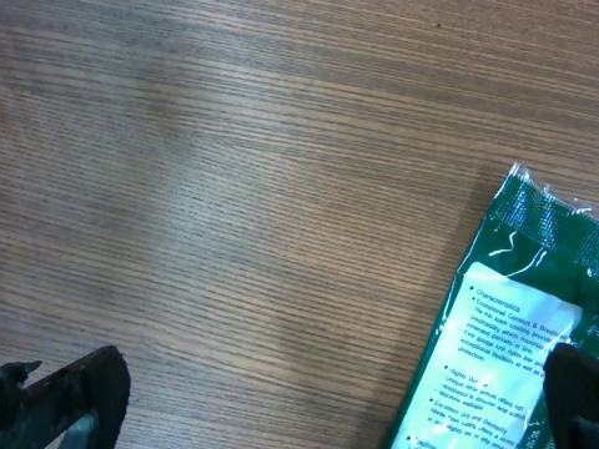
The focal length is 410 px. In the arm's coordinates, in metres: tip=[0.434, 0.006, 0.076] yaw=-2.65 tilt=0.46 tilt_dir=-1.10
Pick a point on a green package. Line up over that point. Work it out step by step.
Green package: pixel (569, 278)
Where the gripper would land: (335, 301)
Offset right in the image ≈ 0.101 m
Offset up in the image ≈ 0.011 m
Image right, in the arm's axes = (cos(yaw), sin(yaw)) = (cos(-2.65), sin(-2.65)) = (-0.882, -0.472)
Image up, in the arm's axes = (-sin(yaw), cos(yaw)) = (0.472, -0.882)
Move = offset right × image right + offset up × image up = 0.101 × (-0.882, -0.472) + 0.011 × (0.472, -0.882) = (-0.084, -0.057) m
Goal = tip + move = (0.434, 0.006) + (-0.084, -0.057) = (0.350, -0.051) m
Distance to move = √((-0.084)² + (-0.057)²) = 0.102 m
Lined up to begin with (within 0.02 m)? 0.102 ≥ 0.02, so no
